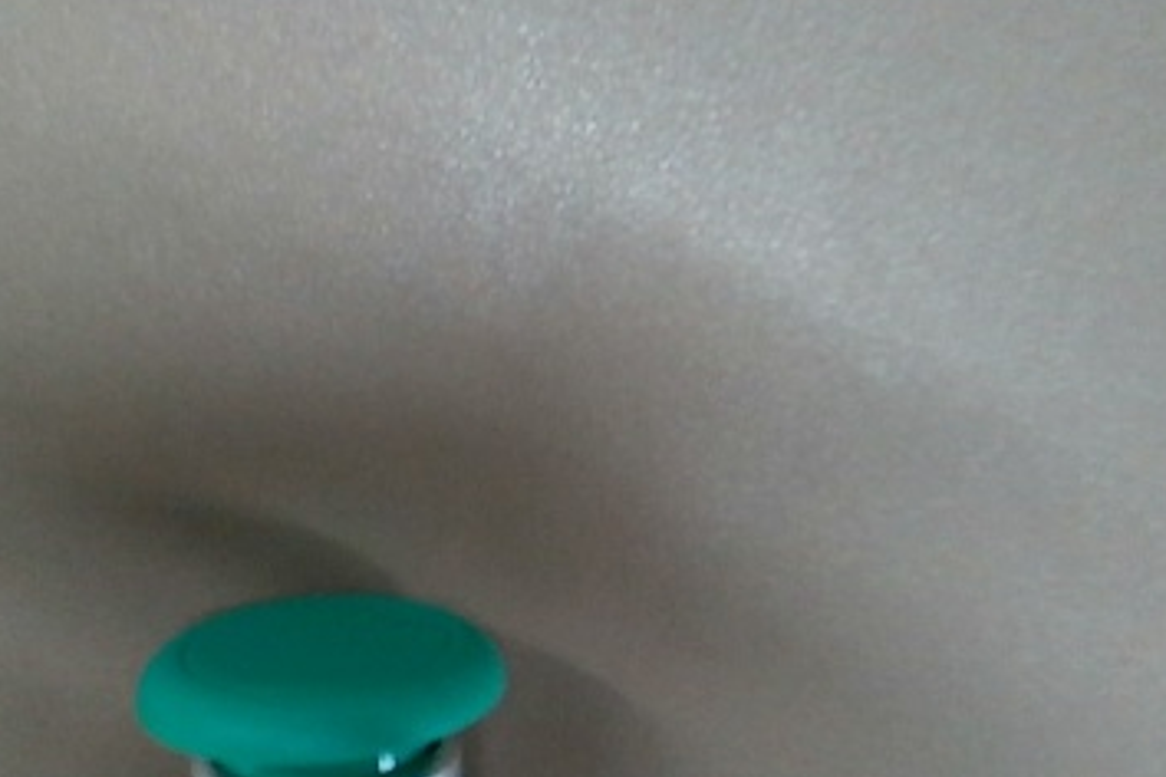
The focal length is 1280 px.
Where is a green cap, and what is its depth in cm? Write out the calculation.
Position in the image: (321, 696)
Opposite edges: (136, 697), (499, 697)
Size in pixels = 499 - 136 = 363 px
Real size: about 3.6 cm
Depth = focal length * real size / size in pixels = 1280 * 3.6 / 363 = 12.7 cm
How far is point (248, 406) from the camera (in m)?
0.150
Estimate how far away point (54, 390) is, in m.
0.151
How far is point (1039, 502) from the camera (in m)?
0.147
